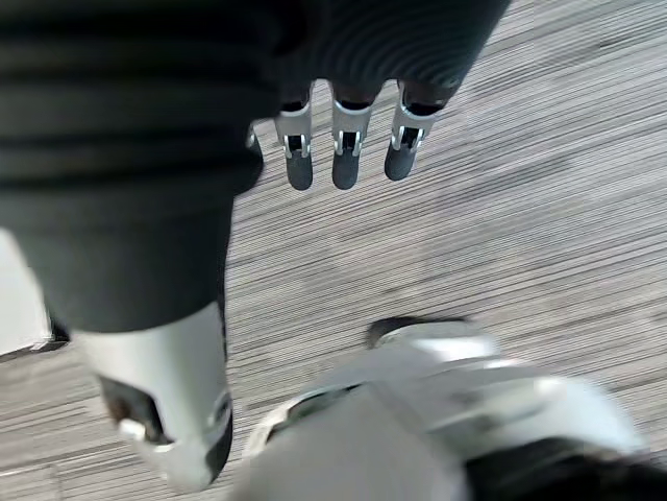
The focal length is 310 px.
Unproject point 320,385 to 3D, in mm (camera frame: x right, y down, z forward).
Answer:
(-2, 62, 158)

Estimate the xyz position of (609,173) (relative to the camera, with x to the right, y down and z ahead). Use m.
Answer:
(0.453, -0.142, 0.497)

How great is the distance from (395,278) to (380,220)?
106 millimetres

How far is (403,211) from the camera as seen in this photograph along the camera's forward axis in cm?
55.5

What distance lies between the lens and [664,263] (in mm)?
470

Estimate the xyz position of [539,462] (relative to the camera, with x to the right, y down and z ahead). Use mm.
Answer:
(66, 62, 96)

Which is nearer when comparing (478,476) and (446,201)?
(478,476)

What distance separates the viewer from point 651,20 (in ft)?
1.655

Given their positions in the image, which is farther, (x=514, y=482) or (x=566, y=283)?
(x=566, y=283)

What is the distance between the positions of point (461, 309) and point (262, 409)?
0.373 m

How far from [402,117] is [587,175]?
55.2cm

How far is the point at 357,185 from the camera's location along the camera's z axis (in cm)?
57.6

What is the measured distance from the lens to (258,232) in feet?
1.944

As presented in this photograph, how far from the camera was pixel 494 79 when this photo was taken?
0.550 metres

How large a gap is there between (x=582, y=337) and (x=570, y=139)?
1.047ft

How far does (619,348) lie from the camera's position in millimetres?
467

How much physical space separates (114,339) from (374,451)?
0.084 m

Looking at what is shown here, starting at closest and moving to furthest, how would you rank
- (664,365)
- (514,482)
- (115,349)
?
(115,349) < (514,482) < (664,365)

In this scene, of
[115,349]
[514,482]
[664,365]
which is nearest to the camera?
[115,349]

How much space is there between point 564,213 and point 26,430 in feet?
3.545

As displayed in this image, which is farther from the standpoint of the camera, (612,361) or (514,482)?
(612,361)

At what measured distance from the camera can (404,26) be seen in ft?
0.182

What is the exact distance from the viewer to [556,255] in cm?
50.1
